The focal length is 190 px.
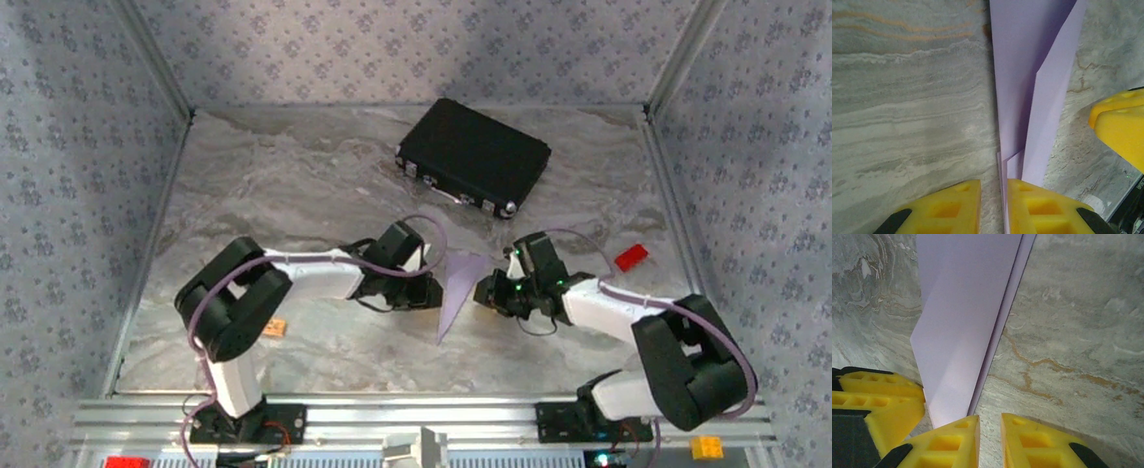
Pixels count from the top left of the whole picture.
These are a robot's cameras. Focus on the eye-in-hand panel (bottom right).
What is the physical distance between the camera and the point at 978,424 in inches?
3.37

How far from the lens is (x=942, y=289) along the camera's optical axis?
0.387 ft

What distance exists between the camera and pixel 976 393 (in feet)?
0.393

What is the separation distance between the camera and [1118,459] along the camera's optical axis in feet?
0.241

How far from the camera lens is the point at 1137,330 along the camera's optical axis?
61 millimetres

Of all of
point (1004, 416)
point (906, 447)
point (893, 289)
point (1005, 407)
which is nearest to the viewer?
point (906, 447)

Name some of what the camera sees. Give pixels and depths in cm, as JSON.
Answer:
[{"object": "plane", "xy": [963, 307], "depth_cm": 10.9}]

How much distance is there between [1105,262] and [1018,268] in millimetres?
33

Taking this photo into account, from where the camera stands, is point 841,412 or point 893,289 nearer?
point 841,412

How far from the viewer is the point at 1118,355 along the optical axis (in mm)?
66

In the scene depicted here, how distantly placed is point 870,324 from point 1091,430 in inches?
8.91

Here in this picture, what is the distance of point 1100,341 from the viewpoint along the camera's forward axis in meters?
0.068

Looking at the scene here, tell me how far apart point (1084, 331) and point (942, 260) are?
0.292ft

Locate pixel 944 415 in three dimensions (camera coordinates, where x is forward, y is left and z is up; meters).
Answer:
(0.151, 0.035, -0.052)

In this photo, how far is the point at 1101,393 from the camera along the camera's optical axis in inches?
2.84

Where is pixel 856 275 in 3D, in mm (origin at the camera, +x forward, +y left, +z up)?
(205, 144, 82)

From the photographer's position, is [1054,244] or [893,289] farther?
[893,289]
